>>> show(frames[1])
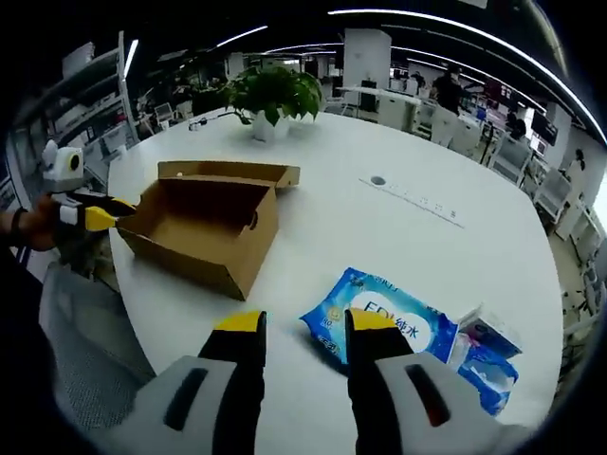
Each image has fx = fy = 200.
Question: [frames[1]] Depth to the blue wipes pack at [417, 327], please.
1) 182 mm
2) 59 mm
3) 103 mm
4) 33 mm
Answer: 1) 182 mm

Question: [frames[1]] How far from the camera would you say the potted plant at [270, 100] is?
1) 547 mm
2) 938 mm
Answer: 1) 547 mm

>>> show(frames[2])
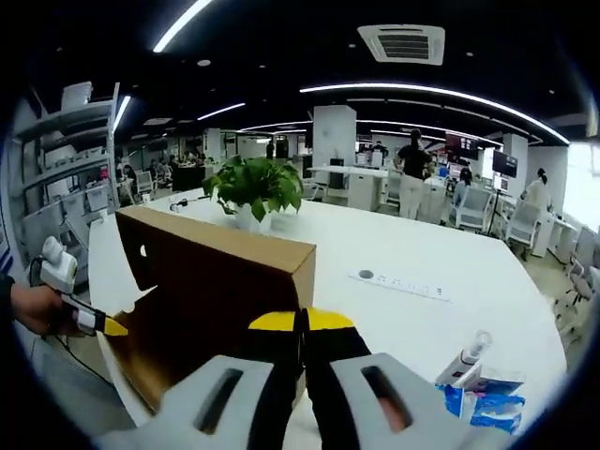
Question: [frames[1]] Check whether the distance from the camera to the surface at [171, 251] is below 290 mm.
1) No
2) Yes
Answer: 2) Yes

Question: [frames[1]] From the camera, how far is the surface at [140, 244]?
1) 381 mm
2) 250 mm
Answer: 2) 250 mm

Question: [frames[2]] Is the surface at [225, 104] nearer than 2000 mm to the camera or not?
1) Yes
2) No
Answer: 2) No

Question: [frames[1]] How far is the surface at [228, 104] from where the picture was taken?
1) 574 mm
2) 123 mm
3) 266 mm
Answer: 1) 574 mm

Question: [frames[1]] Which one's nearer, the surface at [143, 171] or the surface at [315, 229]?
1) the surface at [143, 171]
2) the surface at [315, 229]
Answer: 2) the surface at [315, 229]

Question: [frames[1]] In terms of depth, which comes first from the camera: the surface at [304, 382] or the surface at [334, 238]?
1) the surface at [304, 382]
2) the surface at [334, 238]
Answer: 1) the surface at [304, 382]

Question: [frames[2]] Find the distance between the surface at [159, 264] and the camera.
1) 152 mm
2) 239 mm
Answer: 2) 239 mm

